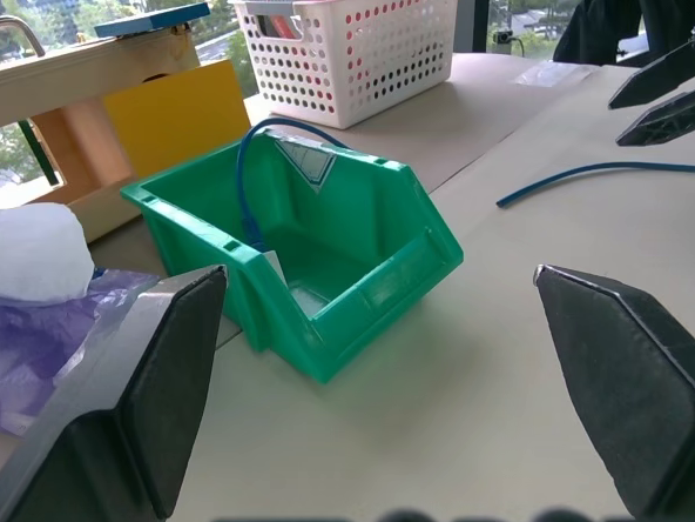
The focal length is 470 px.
What's the distance to the bin near <415, 263> from the camera position?

24.7 cm

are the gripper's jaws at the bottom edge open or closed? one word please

open

Please determine how far apart point <89, 280> and point <663, 79> are.

40.5 cm

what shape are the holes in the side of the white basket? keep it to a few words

small and round

The bin near <415, 263> and point <247, 375>: distance?

10.8 cm

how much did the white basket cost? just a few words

can't tell from the photo

What's the depth to point <122, 346>?

6.8 cm

